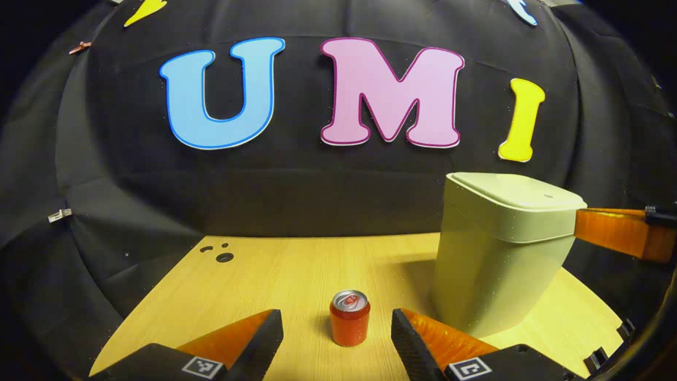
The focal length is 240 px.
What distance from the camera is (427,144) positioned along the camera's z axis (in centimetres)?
54.6

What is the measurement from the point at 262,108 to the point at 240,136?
9.7 cm

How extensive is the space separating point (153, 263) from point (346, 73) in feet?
2.92

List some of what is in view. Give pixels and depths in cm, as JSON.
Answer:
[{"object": "can", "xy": [350, 317], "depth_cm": 28.2}]

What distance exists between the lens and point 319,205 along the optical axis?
2.066ft

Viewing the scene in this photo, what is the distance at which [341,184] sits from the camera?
0.61m

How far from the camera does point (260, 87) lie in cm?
48.4

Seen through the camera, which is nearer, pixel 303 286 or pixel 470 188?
pixel 470 188

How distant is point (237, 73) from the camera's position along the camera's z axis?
0.46 metres

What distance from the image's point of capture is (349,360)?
27.8 cm

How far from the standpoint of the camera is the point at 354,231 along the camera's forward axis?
0.67 metres

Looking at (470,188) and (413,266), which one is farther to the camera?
(413,266)

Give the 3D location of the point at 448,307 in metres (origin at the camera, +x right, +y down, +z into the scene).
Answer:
(0.191, 0.221, 0.323)

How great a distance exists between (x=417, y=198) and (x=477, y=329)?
0.43 metres

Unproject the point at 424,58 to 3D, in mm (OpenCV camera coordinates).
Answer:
(207, -368, 460)

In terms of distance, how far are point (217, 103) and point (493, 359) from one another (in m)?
0.65

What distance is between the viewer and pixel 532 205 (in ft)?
0.58
